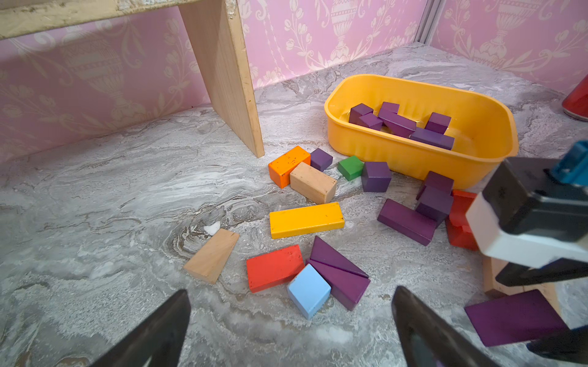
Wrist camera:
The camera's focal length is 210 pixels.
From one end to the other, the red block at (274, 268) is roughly 6.0cm.
